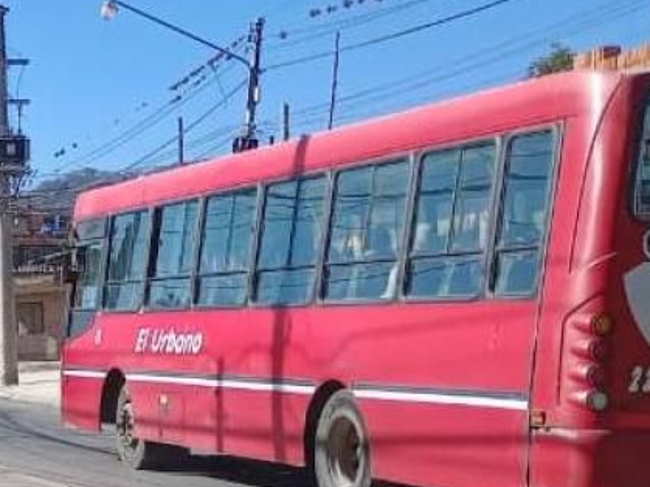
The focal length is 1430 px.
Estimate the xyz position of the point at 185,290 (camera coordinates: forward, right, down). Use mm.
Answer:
(14618, -1405, 475)

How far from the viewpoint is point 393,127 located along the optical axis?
11065 mm

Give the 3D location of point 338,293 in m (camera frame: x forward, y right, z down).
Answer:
(11.59, 0.11, 0.41)

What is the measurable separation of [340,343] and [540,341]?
277cm

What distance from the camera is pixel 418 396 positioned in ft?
33.6

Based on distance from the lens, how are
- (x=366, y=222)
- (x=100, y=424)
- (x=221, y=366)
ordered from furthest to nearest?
(x=100, y=424) > (x=221, y=366) > (x=366, y=222)

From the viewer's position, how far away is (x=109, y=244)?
1694 centimetres

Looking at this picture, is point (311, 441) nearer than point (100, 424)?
Yes

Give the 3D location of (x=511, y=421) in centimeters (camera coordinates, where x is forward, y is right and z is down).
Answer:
(911, 118, 113)

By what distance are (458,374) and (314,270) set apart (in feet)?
8.43

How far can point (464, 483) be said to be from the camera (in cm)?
957

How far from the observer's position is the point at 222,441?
1365 centimetres

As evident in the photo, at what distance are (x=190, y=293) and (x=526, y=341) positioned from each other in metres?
6.01

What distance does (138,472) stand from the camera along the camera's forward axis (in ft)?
52.5

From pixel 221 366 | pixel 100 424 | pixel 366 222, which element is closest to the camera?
pixel 366 222

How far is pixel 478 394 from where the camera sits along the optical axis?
9499 millimetres

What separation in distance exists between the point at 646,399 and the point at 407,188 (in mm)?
2912

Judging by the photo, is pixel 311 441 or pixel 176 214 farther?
pixel 176 214

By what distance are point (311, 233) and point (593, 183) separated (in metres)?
3.89

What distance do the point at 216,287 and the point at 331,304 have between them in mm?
2469

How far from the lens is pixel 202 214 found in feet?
47.1

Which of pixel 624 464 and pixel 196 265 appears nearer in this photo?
pixel 624 464

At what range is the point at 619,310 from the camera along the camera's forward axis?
336 inches
